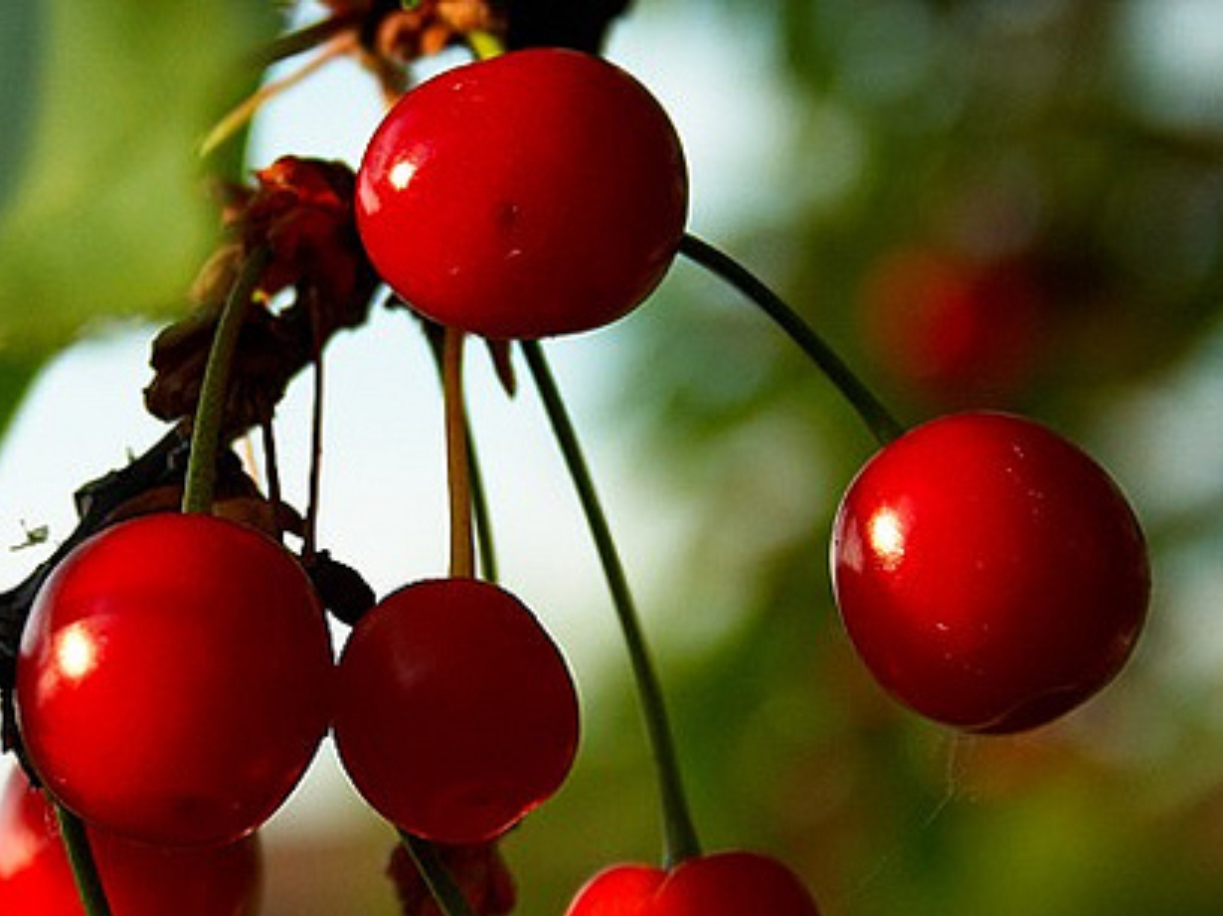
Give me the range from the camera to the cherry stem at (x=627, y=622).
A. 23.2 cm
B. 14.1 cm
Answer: A.
